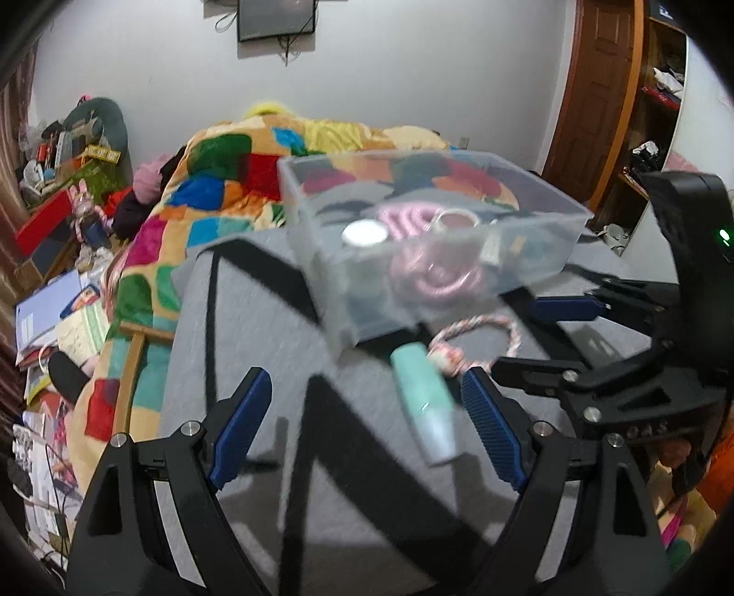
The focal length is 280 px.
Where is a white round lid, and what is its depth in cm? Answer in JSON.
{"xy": [365, 233], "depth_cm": 17.6}
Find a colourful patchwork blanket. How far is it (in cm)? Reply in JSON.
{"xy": [220, 184], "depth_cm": 51.8}
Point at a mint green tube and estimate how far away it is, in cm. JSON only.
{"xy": [425, 404], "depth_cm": 13.6}
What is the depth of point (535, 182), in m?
0.249
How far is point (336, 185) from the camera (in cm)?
25.5
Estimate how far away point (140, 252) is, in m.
0.377
